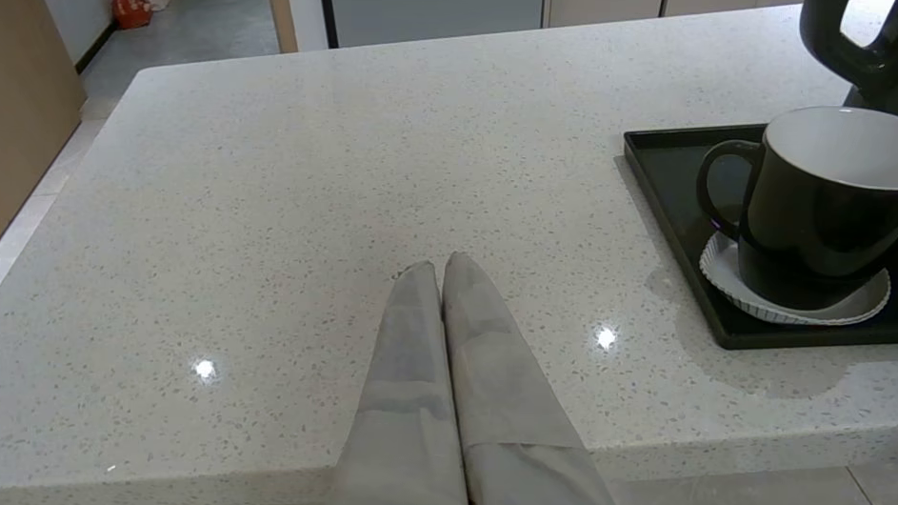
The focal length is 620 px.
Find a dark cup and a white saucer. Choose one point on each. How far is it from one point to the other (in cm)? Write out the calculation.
Dark cup: at (849, 165), depth ≈ 34.1 cm
White saucer: at (866, 301), depth ≈ 36.7 cm
Offset across the image ≈ 8.1 cm
Depth offset = 36.7 - 34.1 = 2.6 cm
Distance = √(offset across the image² + depth offset²) = √(8.1² + 2.6²) = 8.5 cm
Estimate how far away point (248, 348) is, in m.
0.436
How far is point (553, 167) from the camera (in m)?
0.545
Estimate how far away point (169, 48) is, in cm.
355.0
